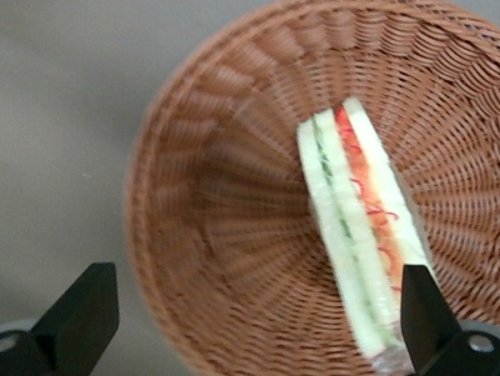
(1) How far is the basket near [233, 269] from my fingertips?
[a] 34 centimetres
[b] 12 centimetres
[c] 20 centimetres
Solution: c
